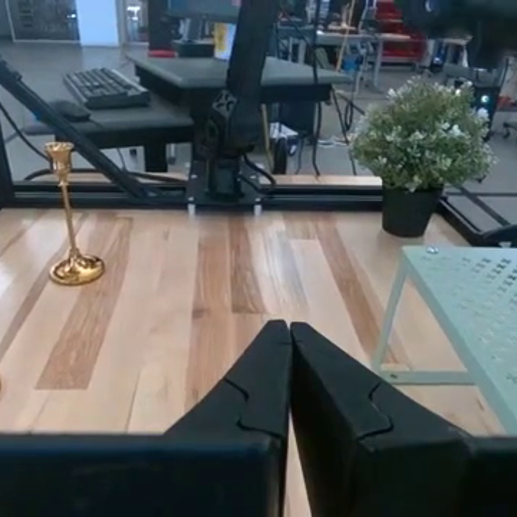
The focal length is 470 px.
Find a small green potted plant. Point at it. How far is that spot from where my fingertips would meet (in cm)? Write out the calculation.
Where the fingertips would meet: at (289, 340), depth ≈ 10.9 cm
Small green potted plant: at (418, 144), depth ≈ 58.1 cm
Ahead = object depth - fingertip depth = 58.1 - 10.9 = 47.2 cm
Right of the fingertips ≈ 20.7 cm
Down from the fingertips ≈ -16.3 cm
Straight-line distance = √(ahead² + right² + down²) = √(47.2² + 20.7² + (-16.3)²) = 54.1 cm
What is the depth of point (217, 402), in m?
0.07
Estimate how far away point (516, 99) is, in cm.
435.5
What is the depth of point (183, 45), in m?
1.40
